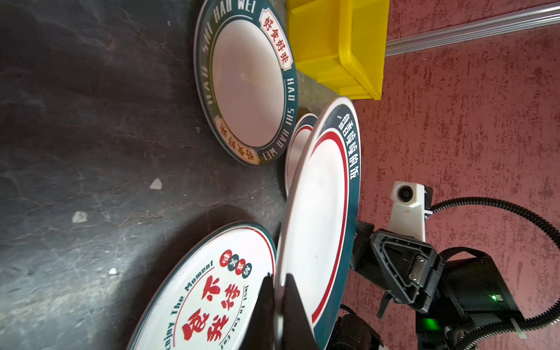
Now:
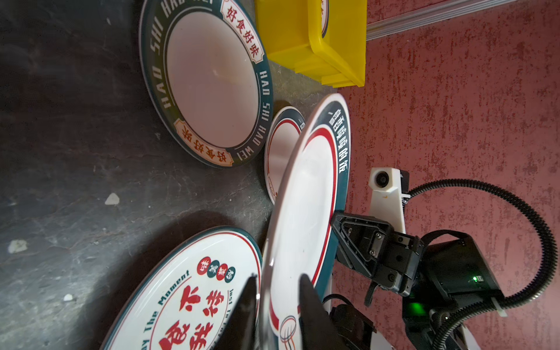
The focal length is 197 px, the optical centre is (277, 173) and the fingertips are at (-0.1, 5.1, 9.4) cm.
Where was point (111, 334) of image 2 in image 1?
[147, 313]
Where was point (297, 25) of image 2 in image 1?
[326, 37]
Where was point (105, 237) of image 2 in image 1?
[147, 219]
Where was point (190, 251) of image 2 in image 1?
[216, 242]
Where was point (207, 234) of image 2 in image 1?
[231, 227]
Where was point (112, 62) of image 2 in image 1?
[168, 60]
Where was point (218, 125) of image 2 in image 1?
[249, 125]
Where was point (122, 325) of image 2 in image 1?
[157, 305]
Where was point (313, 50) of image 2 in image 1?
[341, 62]
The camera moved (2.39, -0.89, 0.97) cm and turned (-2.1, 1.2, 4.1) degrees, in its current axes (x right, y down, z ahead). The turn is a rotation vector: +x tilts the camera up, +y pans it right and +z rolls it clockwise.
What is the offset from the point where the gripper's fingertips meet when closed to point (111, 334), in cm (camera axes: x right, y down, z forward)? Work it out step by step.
In image 1: (147, 313)
Lens distortion: small
Without the rotation = (147, 313) rotated by (2.1, -1.2, -4.1) degrees = (154, 313)
Parallax in x = 154 − 111 = 43 px
Pixels from centre = 154 − 277 = -123 px
Depth = (focal length × move right − pixels from centre × move ahead) / parallax = (197 × 2.39 − (-123) × 0.97) / 43 = (470.83 − (-119.31)) / 43 = 590.14 / 43 = 13.7 cm
Right of the camera ≈ -11.6 cm
Down from the camera ≈ 10.5 cm
From the fingertips = (right, down, depth) − fingertips = (-11.6, 10.5, 13.7) − (-0.1, 5.1, 9.4) = (-11.5, 5.4, 4.3) cm
Would closing now pinch that exact spot? no
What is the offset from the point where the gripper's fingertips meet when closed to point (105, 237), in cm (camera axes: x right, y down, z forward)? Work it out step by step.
In image 1: (147, 219)
Lens distortion: small
Without the rotation = (147, 219) rotated by (2.1, -1.2, -4.1) degrees = (146, 221)
Parallax in x = 146 − 105 = 41 px
Pixels from centre = 146 − 277 = -131 px
Depth = (focal length × move right − pixels from centre × move ahead) / parallax = (197 × 2.39 − (-131) × 0.97) / 41 = (470.83 − (-127.07)) / 41 = 597.9 / 41 = 14.6 cm
Right of the camera ≈ -12.8 cm
Down from the camera ≈ 4.4 cm
From the fingertips = (right, down, depth) − fingertips = (-12.8, 4.4, 14.6) − (-0.1, 5.1, 9.4) = (-12.7, -0.7, 5.2) cm
Would closing now pinch that exact spot? no
